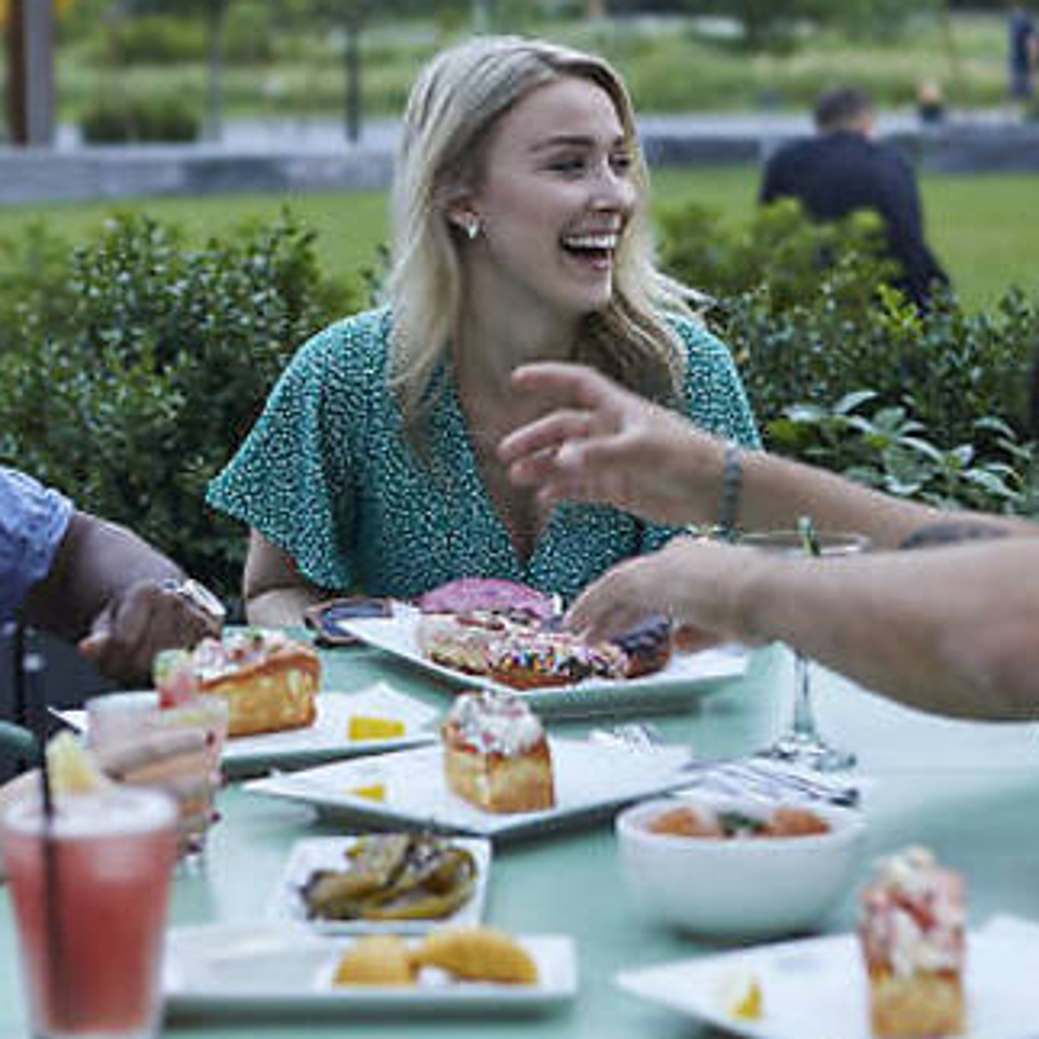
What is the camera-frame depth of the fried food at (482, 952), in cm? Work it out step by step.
Edges: (410, 956), (536, 963)
True size parallel to the image plane ~ 9.4 cm
Size in the image = sqrt((536 - 410)**2 + (963 - 956)**2) = 126 px
Focal length ~ 2770 px
Depth = focal length * true size / size in the image = 2770 * 9.4 / 126 = 206.7 cm
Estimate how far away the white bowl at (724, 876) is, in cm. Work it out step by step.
Edges: (617, 853), (857, 865)
True size parallel to the image plane ~ 18.9 cm
Size in the image = sqrt((857 - 617)**2 + (865 - 853)**2) = 240 px
Depth = focal length * true size / size in the image = 2770 * 18.9 / 240 = 218.1 cm
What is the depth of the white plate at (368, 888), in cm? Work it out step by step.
Edges: (276, 885), (487, 880)
True size parallel to the image plane ~ 17.6 cm
Size in the image = sqrt((487 - 276)**2 + (885 - 880)**2) = 211 px
Depth = focal length * true size / size in the image = 2770 * 17.6 / 211 = 231.1 cm
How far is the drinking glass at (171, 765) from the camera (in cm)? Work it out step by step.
Edges: (192, 697), (192, 863)
True size parallel to the image plane ~ 13.7 cm
Size in the image = 863 - 697 = 166 px
Depth = focal length * true size / size in the image = 2770 * 13.7 / 166 = 228.6 cm
